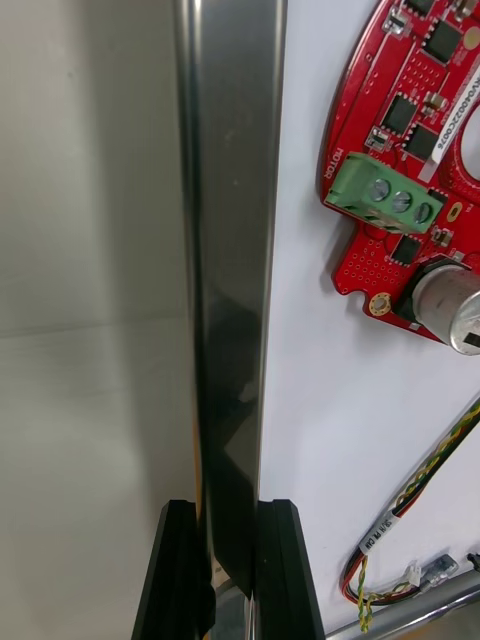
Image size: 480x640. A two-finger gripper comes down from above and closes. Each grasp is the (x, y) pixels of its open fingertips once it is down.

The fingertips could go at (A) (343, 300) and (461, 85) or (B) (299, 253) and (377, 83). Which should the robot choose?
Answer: A

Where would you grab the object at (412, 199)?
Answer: [[340, 280], [431, 91]]

